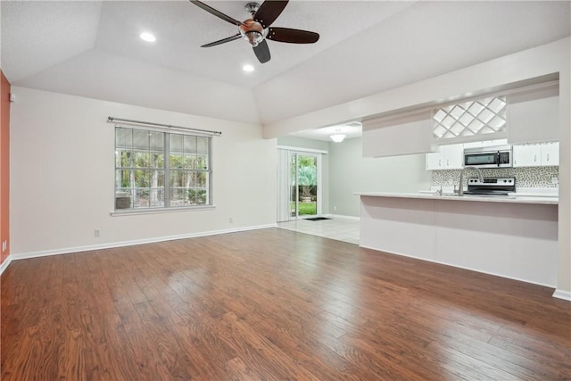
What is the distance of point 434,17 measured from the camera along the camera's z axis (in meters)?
2.92

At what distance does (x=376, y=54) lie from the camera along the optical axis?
11.9 feet

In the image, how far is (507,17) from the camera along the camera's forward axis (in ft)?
8.77

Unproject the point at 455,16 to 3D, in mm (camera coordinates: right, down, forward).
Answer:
(1834, -1877, 2832)

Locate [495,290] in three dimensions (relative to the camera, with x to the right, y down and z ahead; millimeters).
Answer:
(2299, 1093, 2871)

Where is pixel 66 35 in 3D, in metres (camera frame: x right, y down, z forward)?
(-2.66, -1.88, 3.19)

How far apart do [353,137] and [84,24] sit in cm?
718

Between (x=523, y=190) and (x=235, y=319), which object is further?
(x=523, y=190)

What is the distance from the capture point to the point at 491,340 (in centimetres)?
194

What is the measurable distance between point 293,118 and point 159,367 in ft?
17.3

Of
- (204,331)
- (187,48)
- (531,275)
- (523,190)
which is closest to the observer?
(204,331)

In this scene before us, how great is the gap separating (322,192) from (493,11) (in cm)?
696

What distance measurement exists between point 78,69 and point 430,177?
7.38 m

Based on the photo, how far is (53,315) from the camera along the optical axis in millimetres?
2301

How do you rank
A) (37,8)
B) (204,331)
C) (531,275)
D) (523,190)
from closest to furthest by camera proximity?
(204,331) → (37,8) → (531,275) → (523,190)

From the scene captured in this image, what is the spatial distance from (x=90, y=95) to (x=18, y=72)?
3.06 ft

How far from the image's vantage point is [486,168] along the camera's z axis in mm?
5426

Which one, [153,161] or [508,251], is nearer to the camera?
[508,251]

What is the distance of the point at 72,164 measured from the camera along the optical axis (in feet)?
14.5

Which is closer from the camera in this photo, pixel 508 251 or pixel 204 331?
pixel 204 331

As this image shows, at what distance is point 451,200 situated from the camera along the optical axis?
3.76 meters

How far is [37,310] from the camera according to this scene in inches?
93.7

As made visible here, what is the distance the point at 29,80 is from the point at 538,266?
24.1ft
